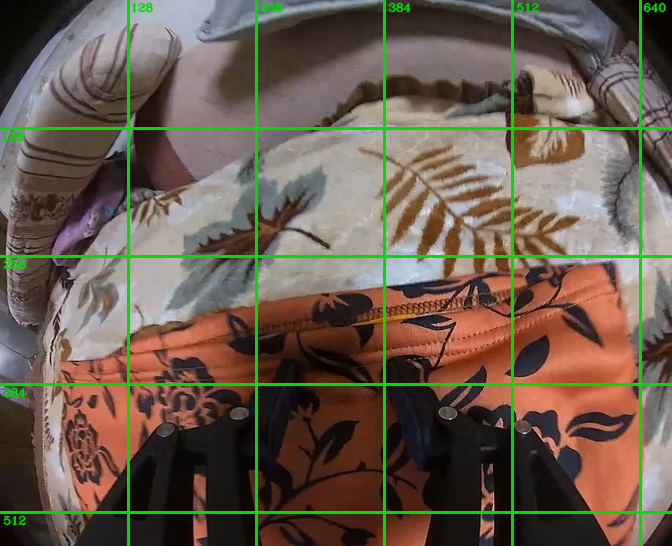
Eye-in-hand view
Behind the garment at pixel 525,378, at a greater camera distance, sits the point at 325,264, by 86 mm.
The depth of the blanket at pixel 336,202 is 201 mm.
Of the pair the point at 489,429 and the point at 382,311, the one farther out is the point at 382,311.
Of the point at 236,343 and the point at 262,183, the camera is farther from the point at 262,183.
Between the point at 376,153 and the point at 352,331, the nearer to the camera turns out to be the point at 352,331.
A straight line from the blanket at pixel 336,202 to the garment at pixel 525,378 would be 180 mm long.
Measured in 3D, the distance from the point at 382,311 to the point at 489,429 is 69 mm.
